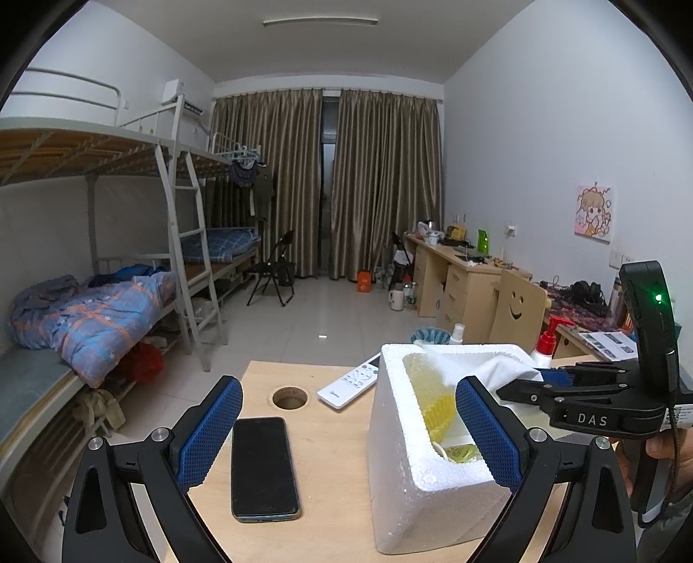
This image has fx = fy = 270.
[request] Depth estimate for the point at <371, 302>, please. Reply in plain English.
[reply] Its depth is about 2916mm.
[request] What is the true 3D distance from the white foam box located at <416, 468> to the black phone located at <261, 468>? Reply in plain English.
[reply] 219mm
[request] For the black phone located at <261, 468> and the white foam box located at <416, 468>, which is farther from the camera? Reply in plain English.
[reply] The black phone is deeper.
[request] Between the white remote located at <351, 381> and the point at <502, 274>, how far is it? Reply in plain English.
[reply] 1026mm
[request] The point at <271, 419> or the white remote located at <351, 381>, farther from camera? Reply in plain English.
[reply] The white remote located at <351, 381> is deeper.
[request] How long would a straight line from the point at <418, 523> to the point at <371, 302> be? Reply in plain English.
[reply] Best guess: 2792mm.
